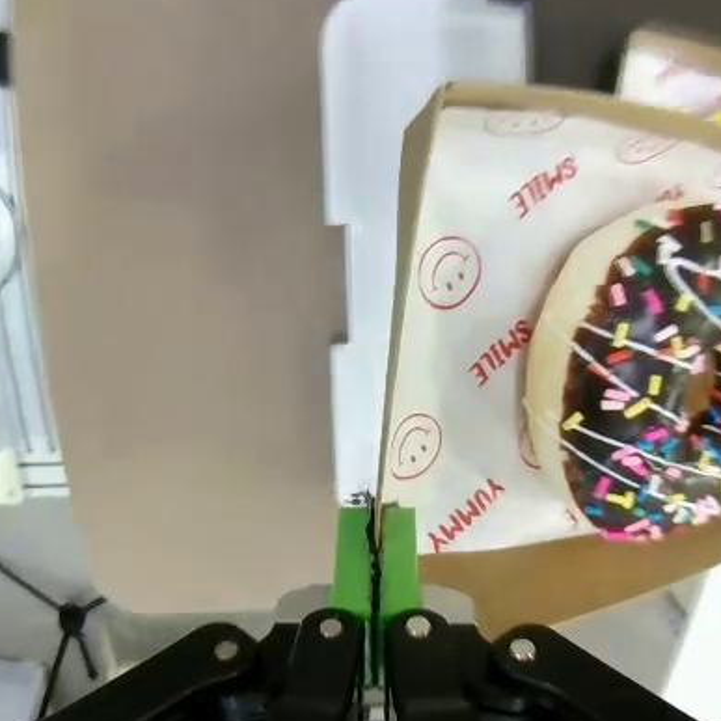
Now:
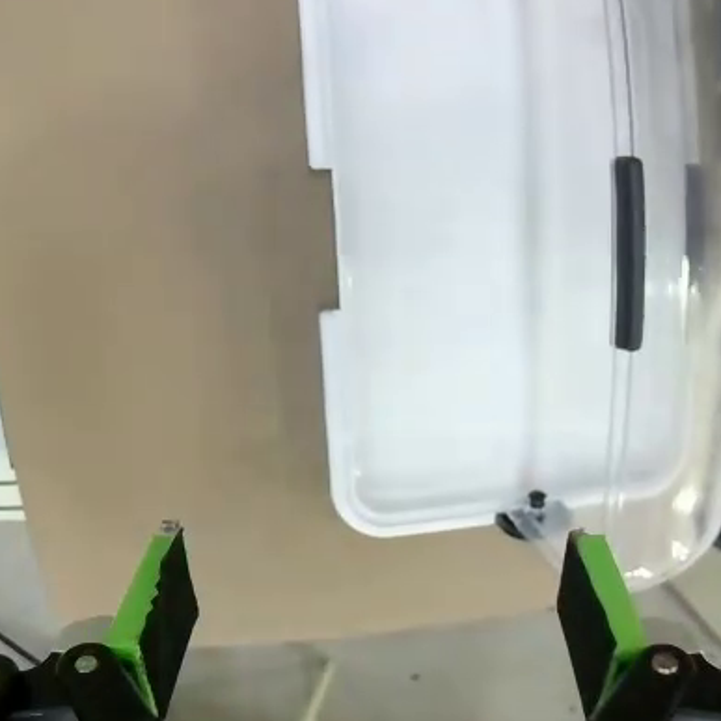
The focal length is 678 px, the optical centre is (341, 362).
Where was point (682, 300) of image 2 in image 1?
hidden
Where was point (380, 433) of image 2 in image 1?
[382, 442]
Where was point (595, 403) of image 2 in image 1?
hidden
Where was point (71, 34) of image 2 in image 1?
[111, 89]
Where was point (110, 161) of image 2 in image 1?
[150, 207]
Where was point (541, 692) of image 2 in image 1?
hidden
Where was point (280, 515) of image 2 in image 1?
[294, 506]
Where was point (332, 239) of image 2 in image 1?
[345, 280]
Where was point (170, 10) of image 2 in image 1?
[202, 70]
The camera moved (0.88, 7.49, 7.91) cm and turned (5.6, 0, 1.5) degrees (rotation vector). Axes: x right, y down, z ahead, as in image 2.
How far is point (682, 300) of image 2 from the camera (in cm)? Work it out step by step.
In image 1: hidden, so can't triangulate
Estimated depth ~ 50.8 cm
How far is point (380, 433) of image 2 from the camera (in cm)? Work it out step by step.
In image 1: (382, 442)
Lens distortion: small
Without the rotation = (382, 442) rotated by (-5.6, 0, -1.5) degrees = (386, 509)
Disparity in y = 509 - 433 = 76 px
Pixels from centre = 509 - 362 = 147 px
Depth = (focal length * move down - pixels from centre * move ahead) / disparity = (678 * 7.49 - 147 * 7.91) / 76 = (5078.22 - 1162.77) / 76 = 3915.45 / 76 = 51.5 cm
